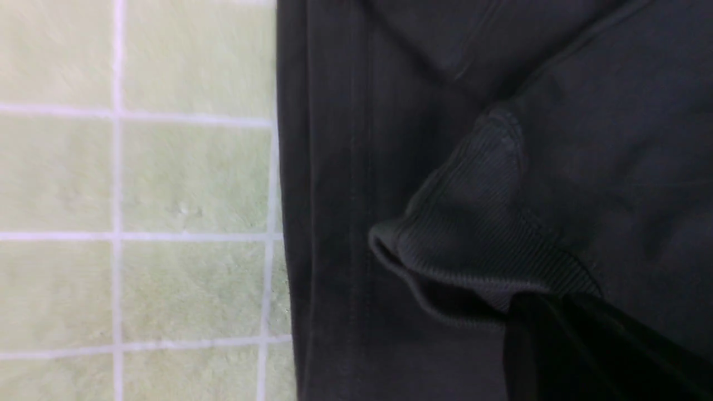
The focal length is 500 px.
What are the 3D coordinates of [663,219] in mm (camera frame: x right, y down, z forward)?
(120, 5, 198)

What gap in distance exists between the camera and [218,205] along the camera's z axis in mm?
167

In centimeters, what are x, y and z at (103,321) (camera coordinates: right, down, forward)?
(-8.4, 3.8, 16.6)

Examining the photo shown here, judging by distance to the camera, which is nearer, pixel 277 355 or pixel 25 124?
pixel 25 124

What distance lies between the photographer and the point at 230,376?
0.183 m

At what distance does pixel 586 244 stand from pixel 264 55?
131mm

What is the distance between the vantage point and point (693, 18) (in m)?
0.187

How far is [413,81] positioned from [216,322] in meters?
0.108

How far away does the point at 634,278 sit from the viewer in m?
0.198

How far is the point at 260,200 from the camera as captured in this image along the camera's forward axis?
0.559 ft

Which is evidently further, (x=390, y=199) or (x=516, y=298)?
(x=390, y=199)

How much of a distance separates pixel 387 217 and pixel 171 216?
0.072 m

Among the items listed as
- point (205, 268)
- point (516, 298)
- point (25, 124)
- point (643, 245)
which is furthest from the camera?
point (643, 245)

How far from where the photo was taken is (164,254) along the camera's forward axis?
0.166 metres

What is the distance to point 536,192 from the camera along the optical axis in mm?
176

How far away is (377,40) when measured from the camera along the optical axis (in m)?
0.166

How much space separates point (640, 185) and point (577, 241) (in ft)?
0.126

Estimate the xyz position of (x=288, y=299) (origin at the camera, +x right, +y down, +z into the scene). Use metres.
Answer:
(-0.025, 0.033, 0.182)

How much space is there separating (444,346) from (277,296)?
6.7 cm

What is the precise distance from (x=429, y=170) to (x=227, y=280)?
0.263 ft

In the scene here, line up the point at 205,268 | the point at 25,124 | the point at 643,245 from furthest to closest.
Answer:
the point at 643,245, the point at 205,268, the point at 25,124

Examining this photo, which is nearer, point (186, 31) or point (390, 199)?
point (186, 31)

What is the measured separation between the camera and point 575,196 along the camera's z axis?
186 mm
